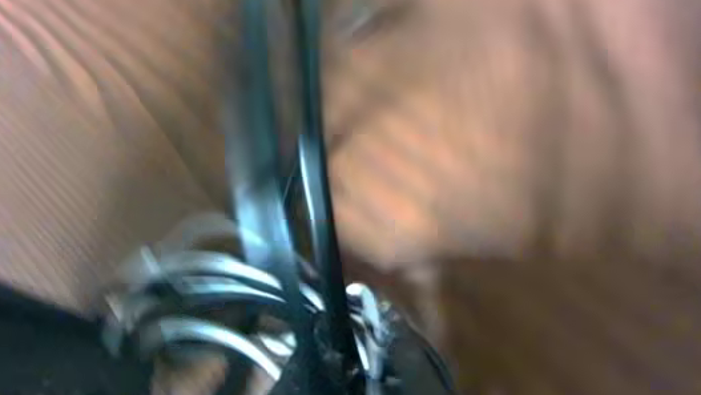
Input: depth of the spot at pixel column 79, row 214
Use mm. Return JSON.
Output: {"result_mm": 196}
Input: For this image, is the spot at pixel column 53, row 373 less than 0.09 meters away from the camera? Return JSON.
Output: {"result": false}
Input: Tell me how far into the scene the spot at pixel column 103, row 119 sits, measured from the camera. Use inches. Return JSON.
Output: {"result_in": 8.1}
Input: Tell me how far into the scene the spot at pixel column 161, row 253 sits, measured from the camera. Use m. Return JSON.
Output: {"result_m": 0.172}
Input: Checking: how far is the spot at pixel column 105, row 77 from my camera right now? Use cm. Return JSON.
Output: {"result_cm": 21.4}
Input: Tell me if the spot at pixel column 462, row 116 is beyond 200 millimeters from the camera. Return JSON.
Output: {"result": false}
